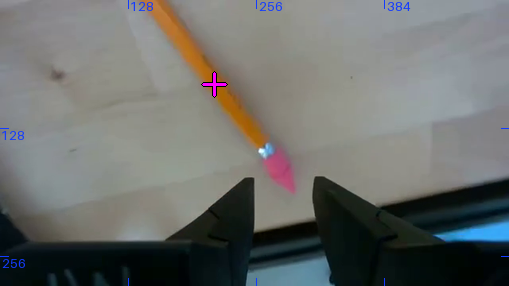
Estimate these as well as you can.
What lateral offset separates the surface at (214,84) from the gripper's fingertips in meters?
0.029 meters to the left
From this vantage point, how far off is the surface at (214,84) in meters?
0.116 meters
